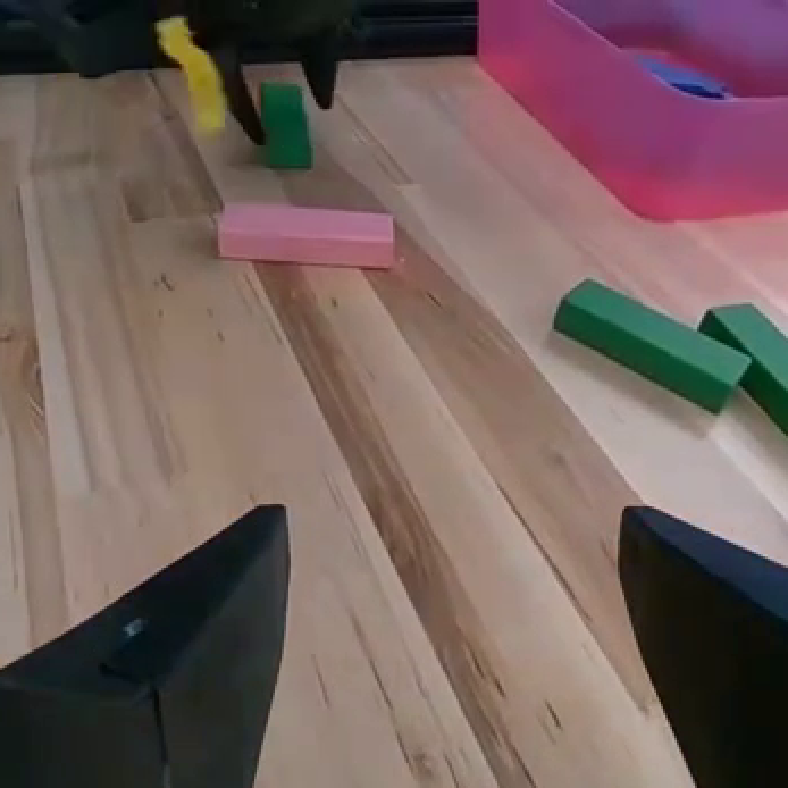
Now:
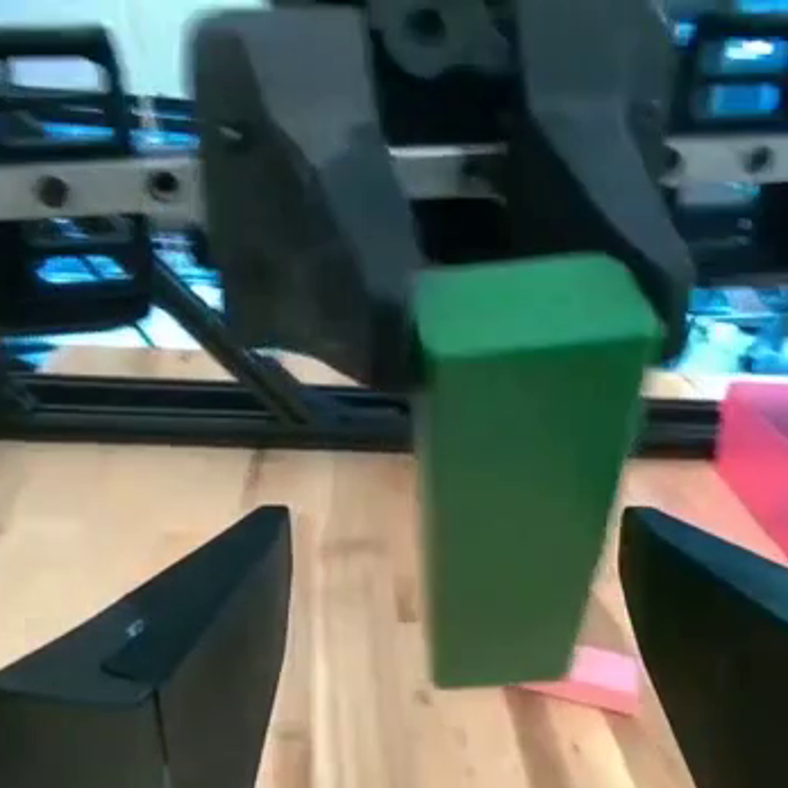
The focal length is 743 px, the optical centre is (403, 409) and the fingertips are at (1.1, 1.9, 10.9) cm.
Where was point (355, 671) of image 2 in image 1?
[84, 271]
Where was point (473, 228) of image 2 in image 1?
out of view
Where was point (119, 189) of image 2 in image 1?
out of view
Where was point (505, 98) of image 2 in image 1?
out of view
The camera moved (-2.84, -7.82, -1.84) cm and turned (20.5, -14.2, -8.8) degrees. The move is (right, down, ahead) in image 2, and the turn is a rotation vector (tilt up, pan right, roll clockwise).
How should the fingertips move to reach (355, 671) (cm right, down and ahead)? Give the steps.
Match in image 1: (84, 271)
Lens distortion: small
With the camera's turn undone = (84, 271) rotated by (-20.5, 14.2, 8.8) degrees = (291, 510)
Disparity in y = 510 - 671 = -161 px
Pixels from centre = 510 - 409 = 101 px
Depth = (focal length * move down - pixels from centre * move ahead) / disparity = (743 * (-7.82) - 101 * (-1.84)) / (-161) = (-5810.26 - (-185.84)) / (-161) = -5624.42 / (-161) = 34.9 cm
Right of the camera = (x - centre x) * depth / focal length = (355 - 403) * 34.9 / 743 = -2.3 cm
Down from the camera = (y - centre y) * depth / focal length = (671 - 409) * 34.9 / 743 = 12.3 cm
Offset = (right, down, depth) - fingertips = (-2.3, 12.3, 34.9) - (1.1, 1.9, 10.9) = (-3.4, 10.4, 24.0) cm
Between the fingers? no
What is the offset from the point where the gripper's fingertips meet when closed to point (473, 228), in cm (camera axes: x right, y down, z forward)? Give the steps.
Match in image 1: out of view, so can't triangulate
Depth by eye ≈ 15.4 cm
Right of the camera = (x - centre x) * depth / focal length = (473 - 403) * 15.4 / 743 = 1.5 cm
Down from the camera = (y - centre y) * depth / focal length = (228 - 409) * 15.4 / 743 = -3.8 cm
Offset = (right, down, depth) - fingertips = (1.5, -3.8, 15.4) - (1.1, 1.9, 10.9) = (0.4, -5.7, 4.5) cm
Between the fingers? no
